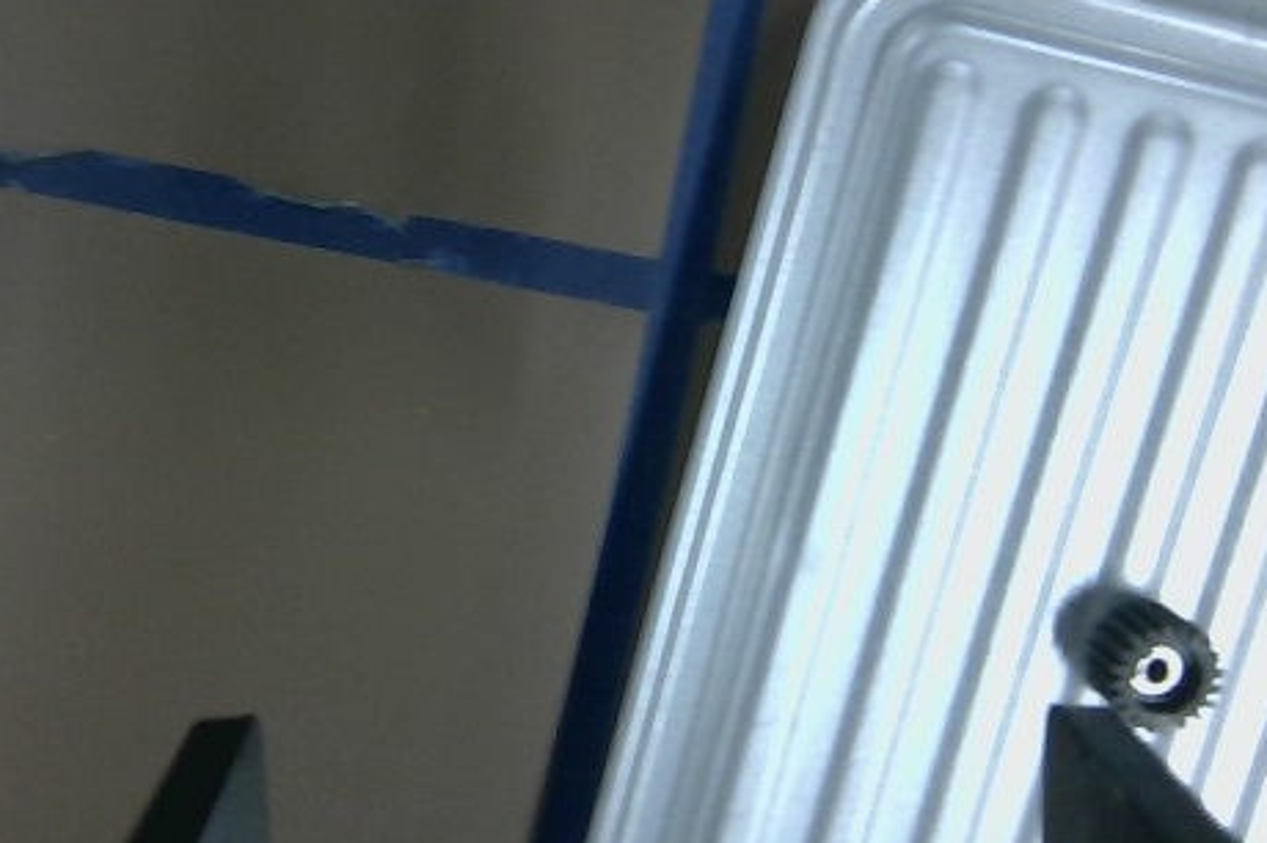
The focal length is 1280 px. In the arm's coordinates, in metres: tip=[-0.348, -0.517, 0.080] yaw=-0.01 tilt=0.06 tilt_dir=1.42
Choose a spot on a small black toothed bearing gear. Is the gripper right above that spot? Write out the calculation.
Small black toothed bearing gear: pixel (1141, 654)
Going straight down, the gripper lands at: (611, 562)
Error right in the picture ≈ 0.095 m
Error up in the picture ≈ -0.015 m
Picture right, in the arm's axes = (cos(yaw), sin(yaw)) = (cos(-0.01), sin(-0.01)) = (1.000, -0.010)
Picture up, in the arm's axes = (-sin(yaw), cos(yaw)) = (0.010, 1.000)
Move = error right · picture right + error up · picture up = 0.095 · (1.000, -0.010) + (-0.015) · (0.010, 1.000) = (0.095, -0.016) m
Goal = tip + move = (-0.348, -0.517) + (0.095, -0.016) = (-0.253, -0.533) m
Length of the move = √(0.095² + (-0.016)²) = 0.096 m
Lined up (within 0.02 m)? 0.096 ≥ 0.02, so no
